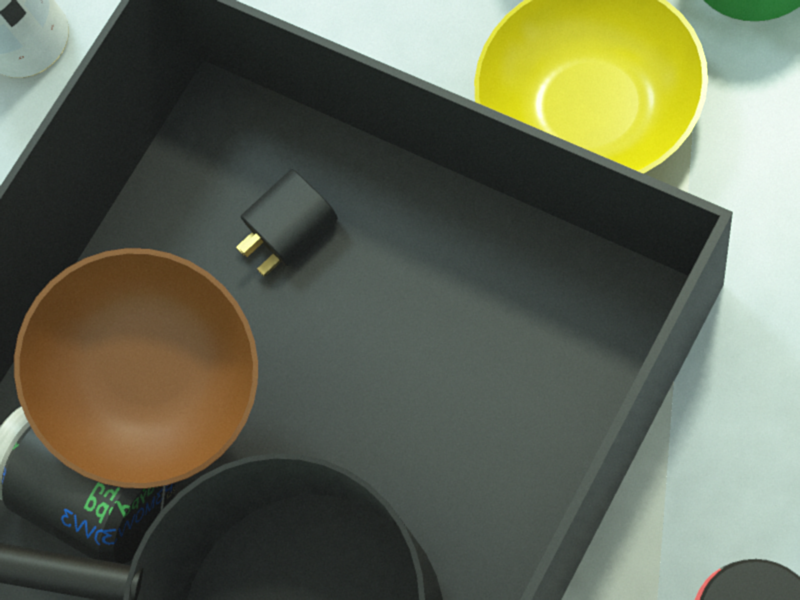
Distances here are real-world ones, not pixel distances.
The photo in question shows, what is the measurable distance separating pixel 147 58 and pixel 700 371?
41.2cm

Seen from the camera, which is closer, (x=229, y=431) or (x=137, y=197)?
(x=229, y=431)

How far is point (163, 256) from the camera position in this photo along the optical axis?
0.816 m

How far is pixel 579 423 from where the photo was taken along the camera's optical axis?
87.5 centimetres

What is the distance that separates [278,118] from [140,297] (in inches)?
7.48

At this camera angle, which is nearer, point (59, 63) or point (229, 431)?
point (229, 431)

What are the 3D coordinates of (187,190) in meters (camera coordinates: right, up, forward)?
(-0.146, 0.075, 0.975)

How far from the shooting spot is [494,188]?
3.064 ft

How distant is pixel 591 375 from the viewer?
0.884 m

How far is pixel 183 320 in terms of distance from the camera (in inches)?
33.82

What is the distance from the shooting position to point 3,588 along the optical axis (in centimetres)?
90.4

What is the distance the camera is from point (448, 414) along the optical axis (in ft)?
2.924

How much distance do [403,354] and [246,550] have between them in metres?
0.157

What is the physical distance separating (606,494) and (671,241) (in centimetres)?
15.8

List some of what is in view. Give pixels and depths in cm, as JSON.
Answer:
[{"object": "plug", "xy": [286, 220], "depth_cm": 91.9}]

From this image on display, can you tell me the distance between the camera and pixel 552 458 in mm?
871

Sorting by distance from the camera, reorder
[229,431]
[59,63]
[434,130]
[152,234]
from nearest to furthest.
[229,431] → [434,130] → [152,234] → [59,63]

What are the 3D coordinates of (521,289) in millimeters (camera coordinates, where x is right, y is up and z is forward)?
(78, 7, 910)
